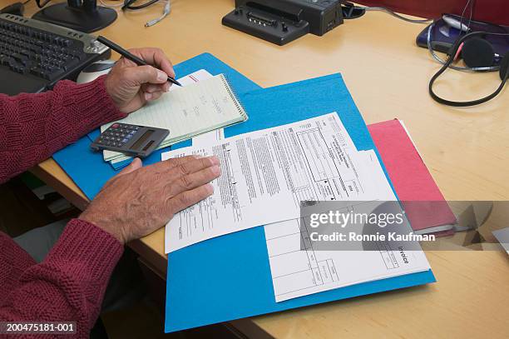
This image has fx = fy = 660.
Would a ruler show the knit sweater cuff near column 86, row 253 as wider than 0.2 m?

no

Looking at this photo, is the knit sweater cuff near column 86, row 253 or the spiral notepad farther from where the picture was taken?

spiral notepad

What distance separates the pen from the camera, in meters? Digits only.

0.981

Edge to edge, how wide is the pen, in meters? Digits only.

0.008

